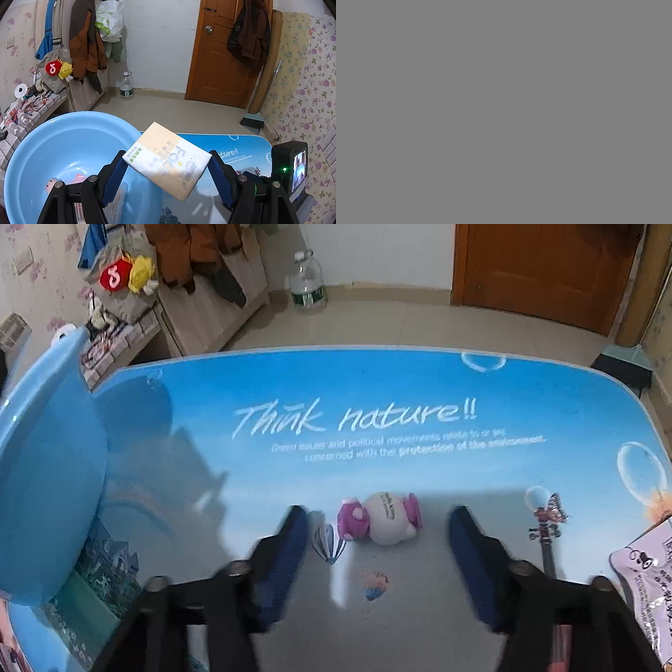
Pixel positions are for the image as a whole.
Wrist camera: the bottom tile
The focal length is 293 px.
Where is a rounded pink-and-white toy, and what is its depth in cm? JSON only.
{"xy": [384, 520], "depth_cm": 11.3}
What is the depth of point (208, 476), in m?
0.151
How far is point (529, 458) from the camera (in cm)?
14.7
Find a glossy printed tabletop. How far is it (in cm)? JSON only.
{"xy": [424, 384], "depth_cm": 18.9}
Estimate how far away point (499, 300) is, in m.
1.250
